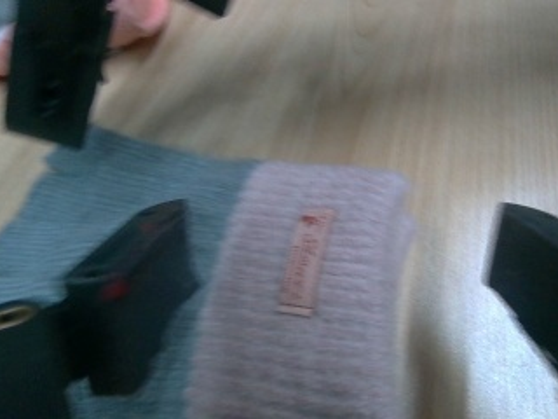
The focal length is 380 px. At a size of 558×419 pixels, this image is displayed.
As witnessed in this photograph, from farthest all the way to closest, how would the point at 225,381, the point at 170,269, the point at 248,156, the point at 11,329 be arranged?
the point at 248,156 → the point at 225,381 → the point at 170,269 → the point at 11,329

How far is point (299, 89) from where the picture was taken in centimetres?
19.4

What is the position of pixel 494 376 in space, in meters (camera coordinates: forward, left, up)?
(0.111, -0.066, -0.051)

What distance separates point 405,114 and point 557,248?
0.117m

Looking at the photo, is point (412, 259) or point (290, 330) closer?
point (290, 330)

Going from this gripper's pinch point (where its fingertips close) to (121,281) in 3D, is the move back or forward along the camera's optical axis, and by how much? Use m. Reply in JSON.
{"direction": "back", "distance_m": 0.043}

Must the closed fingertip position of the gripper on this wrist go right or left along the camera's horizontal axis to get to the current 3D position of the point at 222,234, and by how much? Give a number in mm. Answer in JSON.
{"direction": "left", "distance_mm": 38}

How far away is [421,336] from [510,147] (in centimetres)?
9.0

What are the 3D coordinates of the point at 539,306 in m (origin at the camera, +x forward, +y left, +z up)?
(0.074, -0.054, -0.020)

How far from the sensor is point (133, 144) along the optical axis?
0.179 m

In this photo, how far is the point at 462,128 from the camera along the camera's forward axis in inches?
6.39

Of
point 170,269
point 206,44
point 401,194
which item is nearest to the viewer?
point 170,269

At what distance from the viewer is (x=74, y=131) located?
0.132 metres

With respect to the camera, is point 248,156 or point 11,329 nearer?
point 11,329

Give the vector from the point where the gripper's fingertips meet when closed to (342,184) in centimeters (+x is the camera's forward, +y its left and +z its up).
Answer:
(2.4, -0.6, 1.7)

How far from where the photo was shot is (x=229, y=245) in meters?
0.133

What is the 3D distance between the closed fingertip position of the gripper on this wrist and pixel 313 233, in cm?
1.5

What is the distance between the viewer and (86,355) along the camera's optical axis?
0.230 feet

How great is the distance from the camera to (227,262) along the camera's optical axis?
0.125 meters

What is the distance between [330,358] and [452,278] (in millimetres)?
55

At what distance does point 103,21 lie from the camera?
109 millimetres

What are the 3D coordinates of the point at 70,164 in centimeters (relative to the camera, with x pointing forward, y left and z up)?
(18.0, 9.5, 2.1)

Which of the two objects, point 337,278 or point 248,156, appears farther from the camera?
point 248,156

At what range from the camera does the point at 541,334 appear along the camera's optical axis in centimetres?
7.4

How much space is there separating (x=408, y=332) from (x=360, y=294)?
1.02 inches

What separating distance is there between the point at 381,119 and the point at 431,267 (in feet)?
0.249

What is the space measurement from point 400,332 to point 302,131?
10.0 centimetres
